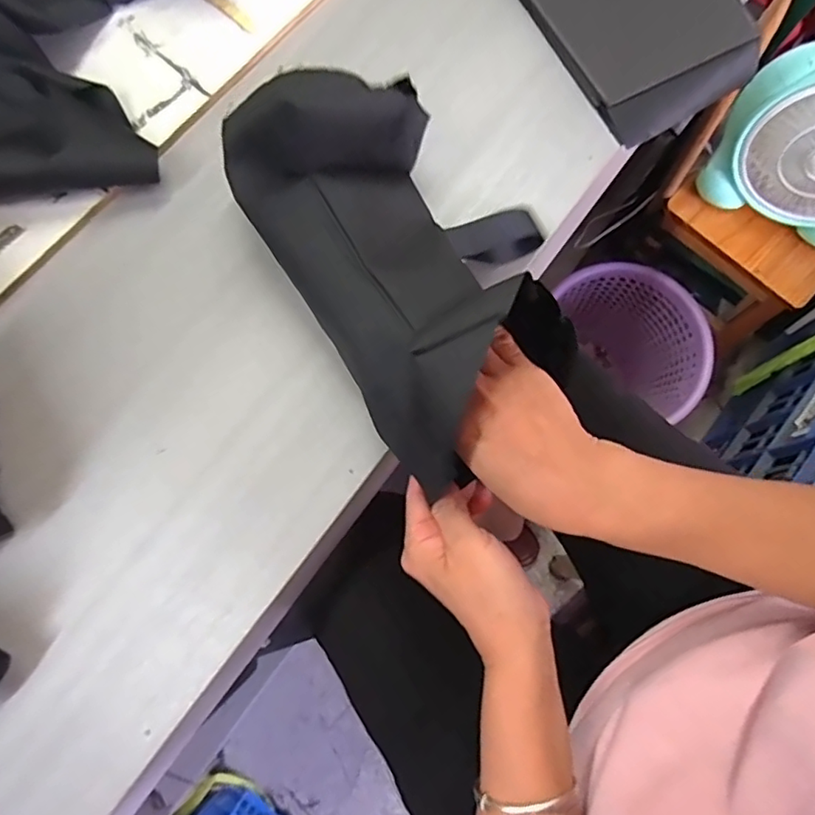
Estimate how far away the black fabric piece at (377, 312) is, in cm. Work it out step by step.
Edges: (229, 113), (468, 474)
Real size: about 27.6 cm
Size in pixels = sqrt((468 - 229)^2 + (474 - 113)^2) = 433 px
Focal length: about 580 px
Distance = focal length * real size / size in pixels = 580 * 27.6 / 433 = 37.0 cm
